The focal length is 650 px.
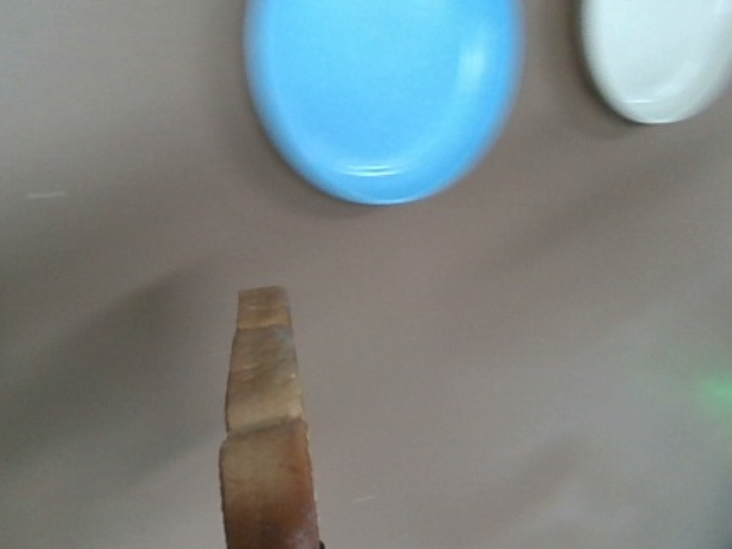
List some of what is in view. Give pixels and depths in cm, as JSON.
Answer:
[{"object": "beige-white plate", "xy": [670, 17], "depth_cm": 58.3}, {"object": "blue plate", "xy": [383, 56], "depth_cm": 45.5}]

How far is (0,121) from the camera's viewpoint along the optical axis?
14.00 inches

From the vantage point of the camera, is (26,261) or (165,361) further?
(165,361)

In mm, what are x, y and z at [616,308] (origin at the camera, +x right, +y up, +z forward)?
(245, -34, 655)

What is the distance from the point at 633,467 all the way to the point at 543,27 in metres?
0.490

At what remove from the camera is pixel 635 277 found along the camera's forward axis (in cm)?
65.6

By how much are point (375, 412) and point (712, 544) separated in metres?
0.622

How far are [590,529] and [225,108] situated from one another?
60.8cm

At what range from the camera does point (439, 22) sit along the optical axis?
0.466 metres

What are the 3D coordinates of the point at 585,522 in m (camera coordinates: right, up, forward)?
(0.244, -0.278, 0.720)

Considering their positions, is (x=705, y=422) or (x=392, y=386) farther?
(x=705, y=422)

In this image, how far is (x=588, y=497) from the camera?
0.712m

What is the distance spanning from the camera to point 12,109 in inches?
14.07

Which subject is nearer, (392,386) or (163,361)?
(163,361)

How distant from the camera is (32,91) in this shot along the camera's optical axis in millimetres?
361

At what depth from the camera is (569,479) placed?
0.687 metres

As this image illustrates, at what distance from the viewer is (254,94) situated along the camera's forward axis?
42.5 centimetres

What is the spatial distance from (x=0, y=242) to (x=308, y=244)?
0.657 ft
